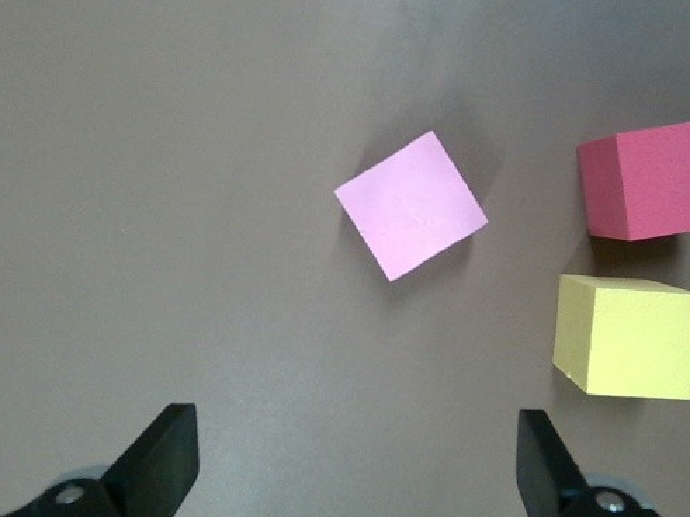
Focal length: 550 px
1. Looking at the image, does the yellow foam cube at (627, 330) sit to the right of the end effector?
yes
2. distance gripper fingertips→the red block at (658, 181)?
22.5 cm
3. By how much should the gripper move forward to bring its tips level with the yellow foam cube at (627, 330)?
13.4 cm
